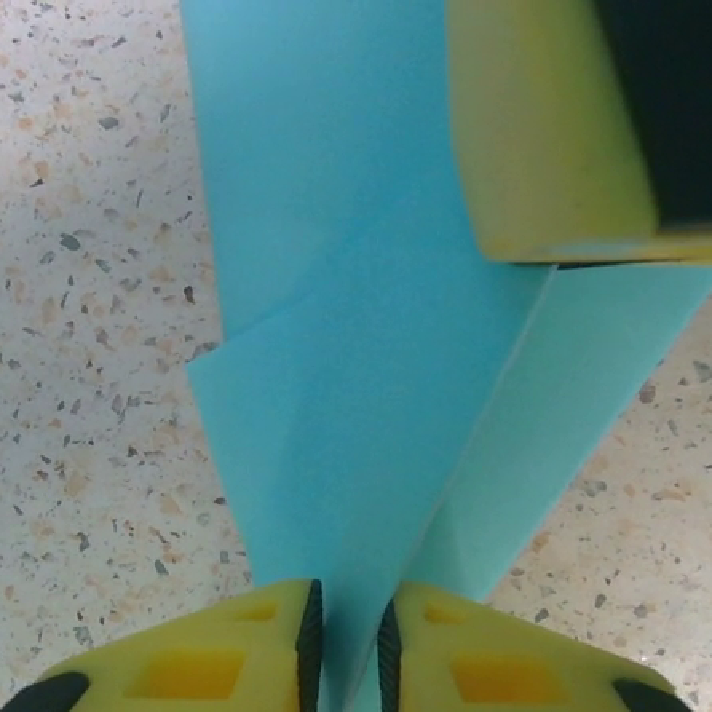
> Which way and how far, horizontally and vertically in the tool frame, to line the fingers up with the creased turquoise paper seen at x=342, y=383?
2 mm left, 24 mm up
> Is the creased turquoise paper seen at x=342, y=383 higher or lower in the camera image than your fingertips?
higher
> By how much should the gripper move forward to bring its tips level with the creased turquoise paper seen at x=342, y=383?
roughly 28 mm
